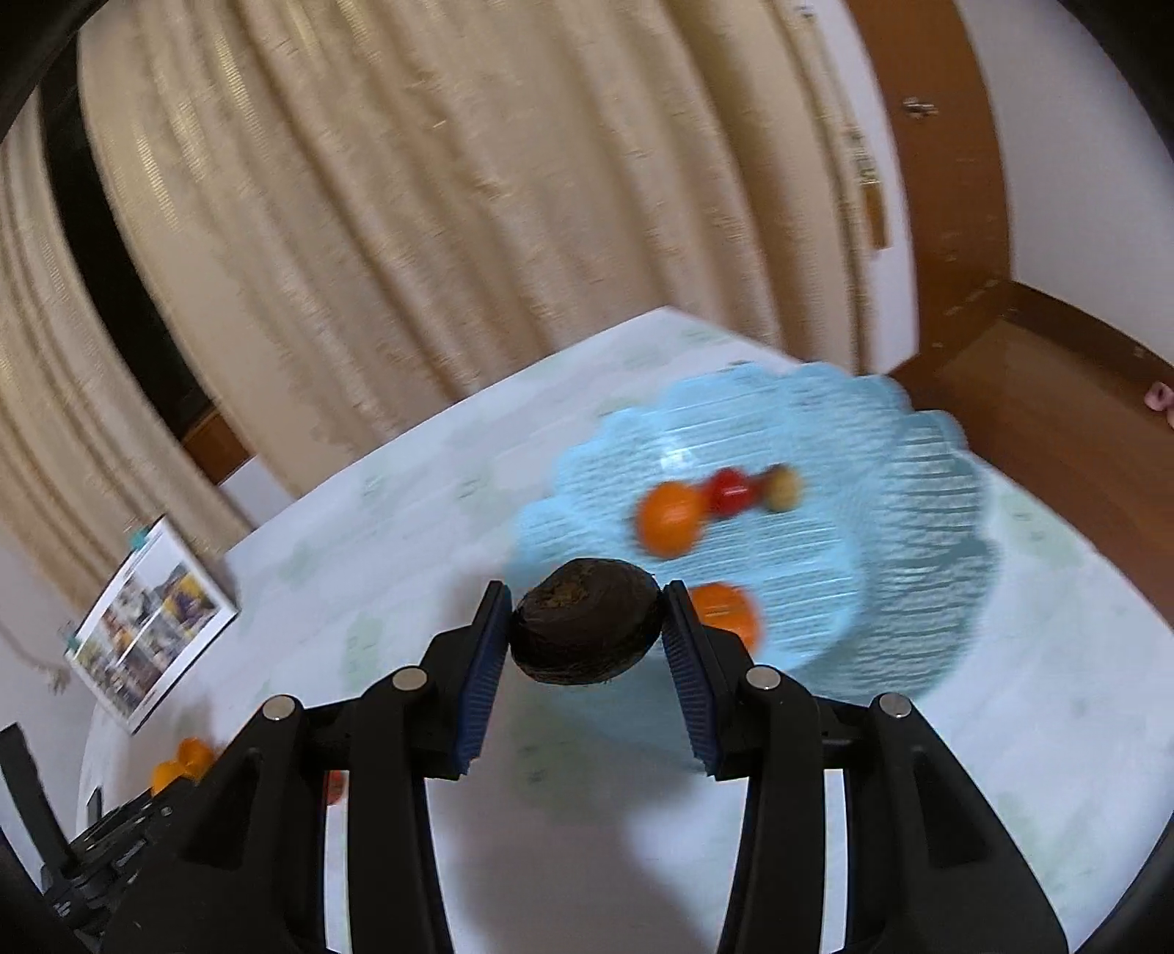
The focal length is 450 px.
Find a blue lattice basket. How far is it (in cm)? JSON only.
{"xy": [870, 584], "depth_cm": 17.3}
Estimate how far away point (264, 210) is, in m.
0.394
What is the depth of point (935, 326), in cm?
112.9
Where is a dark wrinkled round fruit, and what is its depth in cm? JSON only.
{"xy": [588, 621], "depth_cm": 10.6}
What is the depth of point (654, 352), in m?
0.427
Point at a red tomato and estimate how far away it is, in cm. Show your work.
Location: (731, 492)
Opposite edges: (725, 467), (735, 514)
Span in pixels = √((735 − 725)² + (514 − 467)²) = 48 px
True span ≈ 2.5 cm
Distance = focal length × true span / span in pixels = 450 × 2.5 / 48 = 23.4 cm
